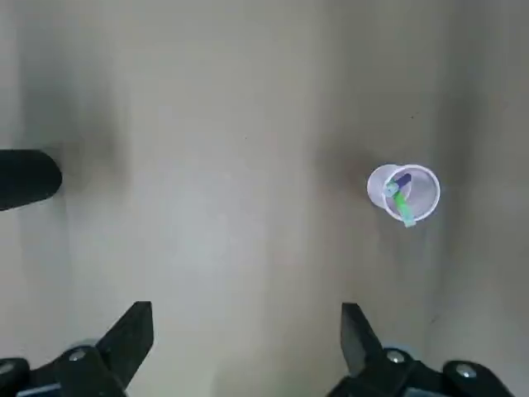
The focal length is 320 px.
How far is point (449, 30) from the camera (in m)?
0.545
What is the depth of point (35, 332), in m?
0.651
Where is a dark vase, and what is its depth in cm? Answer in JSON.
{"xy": [29, 177], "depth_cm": 50.3}
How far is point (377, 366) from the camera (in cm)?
9.3
